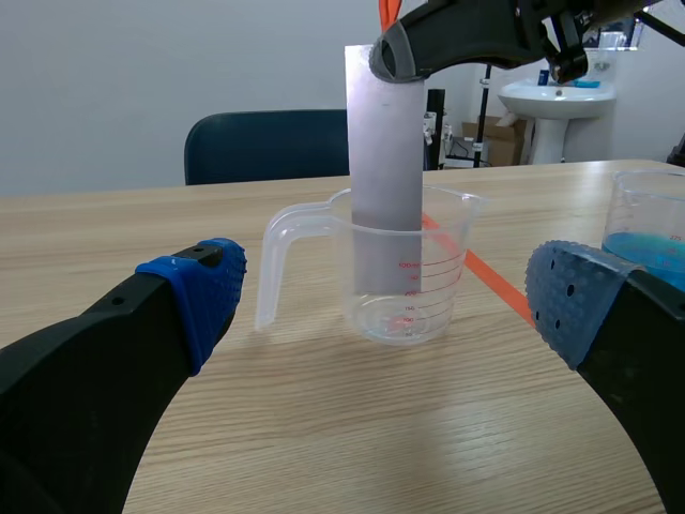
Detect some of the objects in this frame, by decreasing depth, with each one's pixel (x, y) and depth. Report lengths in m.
- brown cardboard box: [505, 145]; 1.951 m
- white pedestal sink: [551, 107]; 1.739 m
- dark blue chair: [222, 148]; 0.658 m
- orange tape strip: [496, 283]; 0.356 m
- clear plastic measuring cup: [645, 222]; 0.308 m
- clear plastic measuring cup: [398, 288]; 0.237 m

